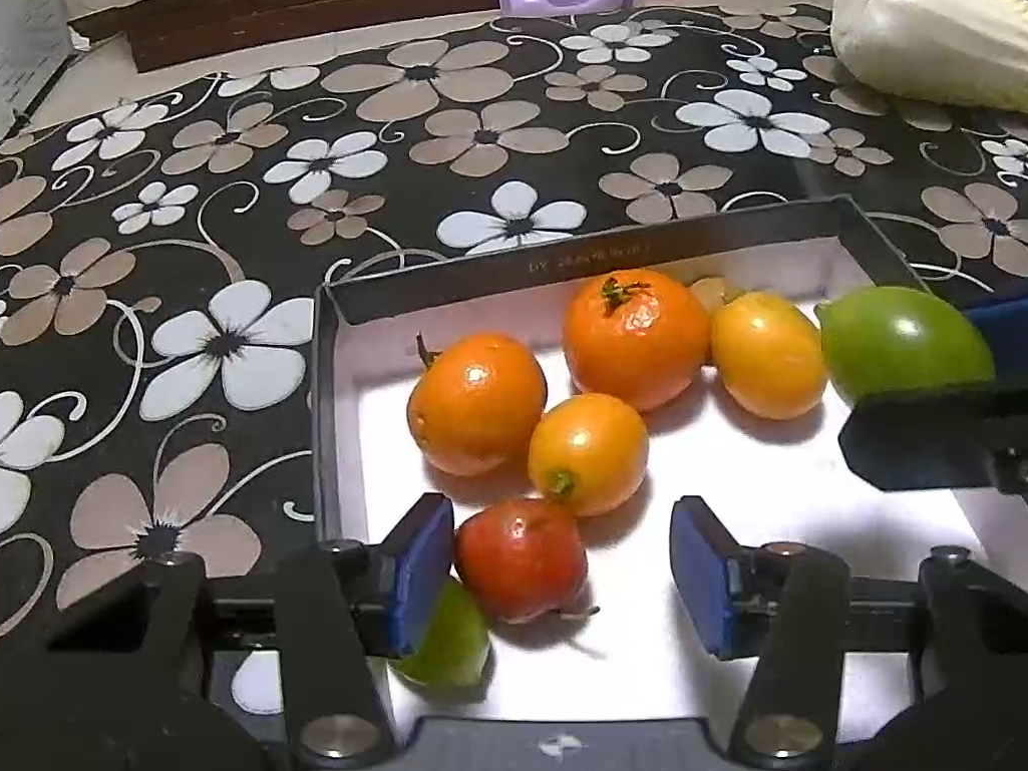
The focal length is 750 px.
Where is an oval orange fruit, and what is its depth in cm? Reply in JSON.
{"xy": [587, 455], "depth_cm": 18.1}
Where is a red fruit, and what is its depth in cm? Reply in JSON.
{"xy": [520, 561], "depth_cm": 16.3}
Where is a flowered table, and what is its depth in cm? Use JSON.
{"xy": [62, 269], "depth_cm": 28.8}
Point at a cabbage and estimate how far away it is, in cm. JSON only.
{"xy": [964, 42], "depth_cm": 33.6}
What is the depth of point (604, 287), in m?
0.206
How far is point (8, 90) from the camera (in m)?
1.317
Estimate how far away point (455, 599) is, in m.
0.161
